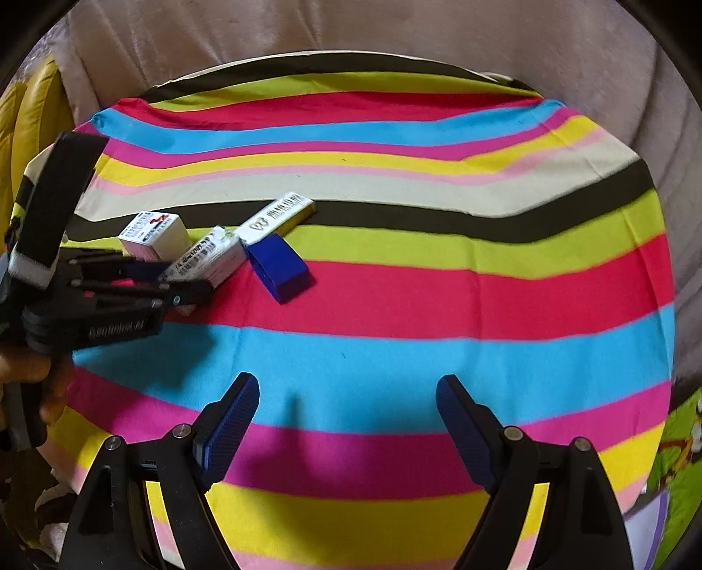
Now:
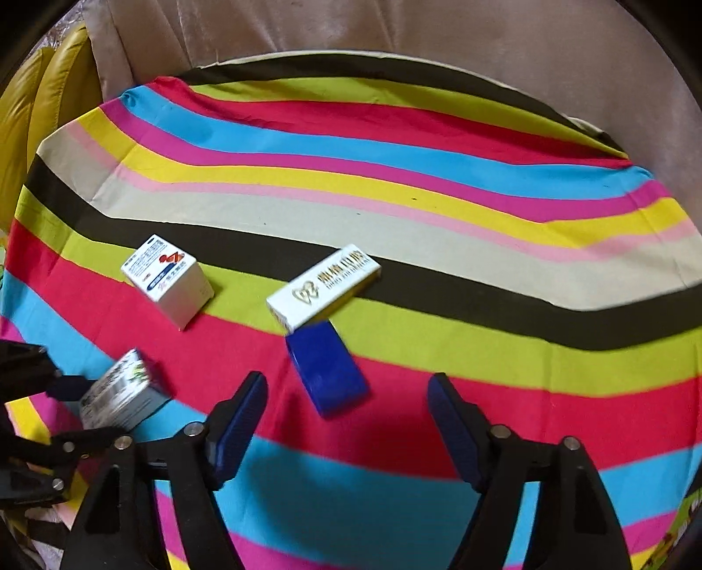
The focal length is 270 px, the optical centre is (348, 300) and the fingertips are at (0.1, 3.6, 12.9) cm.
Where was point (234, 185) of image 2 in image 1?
[198, 175]
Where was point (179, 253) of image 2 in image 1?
[164, 215]
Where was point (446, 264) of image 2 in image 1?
[370, 197]
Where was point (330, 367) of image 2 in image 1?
[279, 258]
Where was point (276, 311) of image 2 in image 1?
[238, 238]
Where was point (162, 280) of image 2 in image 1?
[154, 232]
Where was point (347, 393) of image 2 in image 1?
[293, 273]
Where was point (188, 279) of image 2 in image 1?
[173, 230]
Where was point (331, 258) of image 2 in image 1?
[275, 202]
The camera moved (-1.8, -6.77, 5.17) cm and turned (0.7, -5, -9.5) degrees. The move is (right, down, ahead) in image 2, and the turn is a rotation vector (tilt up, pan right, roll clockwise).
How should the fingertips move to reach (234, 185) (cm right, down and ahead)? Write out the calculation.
Same point in image 1: (198, 175)
Lens distortion: too large to triangulate
Estimated depth ≈ 27.1 cm
Right of the camera ≈ -13.1 cm
Down from the camera ≈ -13.3 cm
Offset = (right, down, depth) − fingertips = (-13.1, -13.3, 27.1) − (0.1, 3.6, 12.9) = (-13.2, -16.9, 14.2) cm
If I closed now, would that point be between the fingertips? no
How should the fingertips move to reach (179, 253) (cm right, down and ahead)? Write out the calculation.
Same point in image 1: (164, 215)
Lens distortion: too large to triangulate
Estimated depth ≈ 15.7 cm
Right of the camera ≈ -11.6 cm
Down from the camera ≈ -3.2 cm
Offset = (right, down, depth) − fingertips = (-11.6, -3.2, 15.7) − (0.1, 3.6, 12.9) = (-11.7, -6.8, 2.8) cm
If I closed now, would that point be between the fingertips? no
